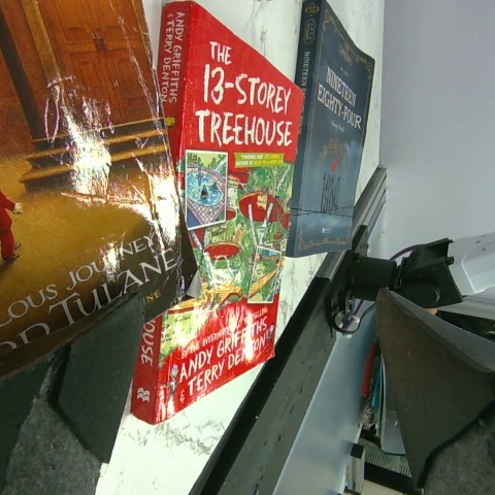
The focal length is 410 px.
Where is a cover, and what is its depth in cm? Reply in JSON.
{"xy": [232, 108], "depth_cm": 21.6}
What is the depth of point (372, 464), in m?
1.056
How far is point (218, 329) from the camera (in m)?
0.235
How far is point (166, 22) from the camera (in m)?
0.181
